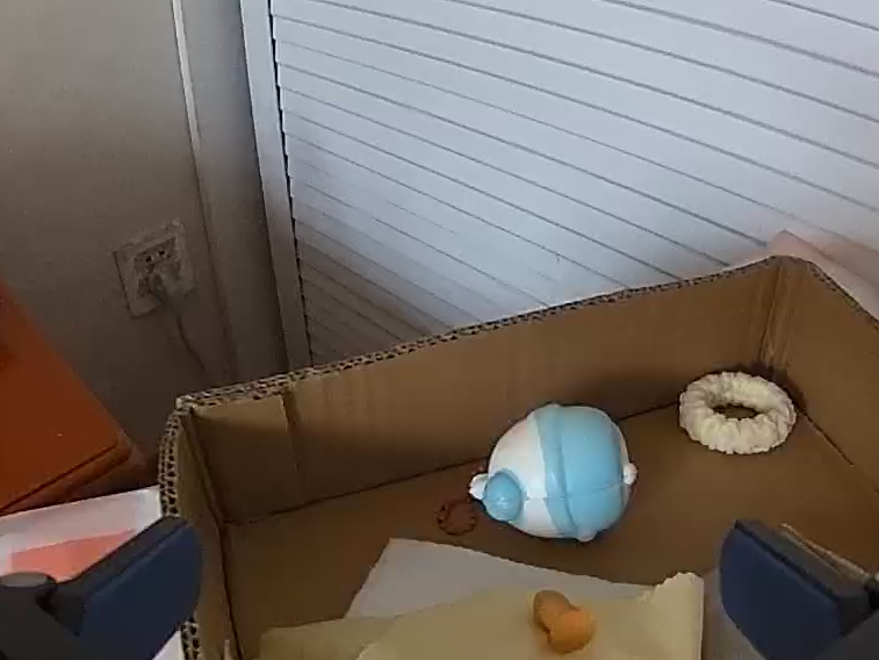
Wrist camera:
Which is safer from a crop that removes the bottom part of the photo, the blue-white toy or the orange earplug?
the blue-white toy

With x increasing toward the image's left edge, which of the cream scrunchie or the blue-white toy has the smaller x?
the cream scrunchie

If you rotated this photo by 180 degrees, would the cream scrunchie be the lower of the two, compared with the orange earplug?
yes

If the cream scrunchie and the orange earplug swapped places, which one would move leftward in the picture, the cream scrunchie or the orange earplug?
the cream scrunchie

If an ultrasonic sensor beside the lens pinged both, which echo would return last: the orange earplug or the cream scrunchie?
the cream scrunchie

